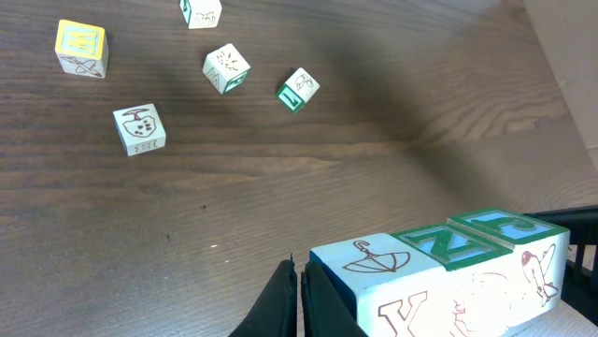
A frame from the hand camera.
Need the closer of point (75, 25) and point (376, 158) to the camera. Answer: Point (75, 25)
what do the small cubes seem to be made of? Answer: painted wood, by the look of it
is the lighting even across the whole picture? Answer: no, there's a soft dark shadow across the upper right part of the surface.
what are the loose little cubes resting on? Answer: a brown wood-grain surface
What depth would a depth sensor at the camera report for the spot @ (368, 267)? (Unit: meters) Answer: Approx. 0.087 meters
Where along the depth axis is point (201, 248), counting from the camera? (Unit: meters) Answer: Approx. 0.260 meters
